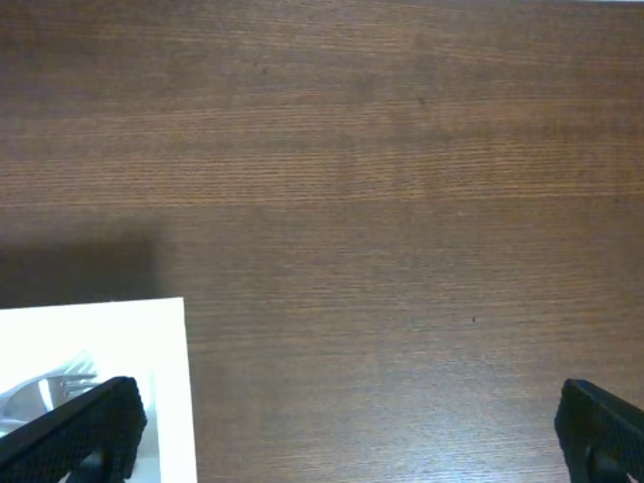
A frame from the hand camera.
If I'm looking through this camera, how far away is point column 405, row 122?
30.6 cm.
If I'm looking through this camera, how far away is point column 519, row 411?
29.6 cm.
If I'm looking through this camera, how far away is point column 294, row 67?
30.4 cm.
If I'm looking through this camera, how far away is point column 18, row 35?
29.8 cm.
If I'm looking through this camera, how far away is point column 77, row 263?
29.0 cm.
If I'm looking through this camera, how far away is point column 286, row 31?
30.6 cm.
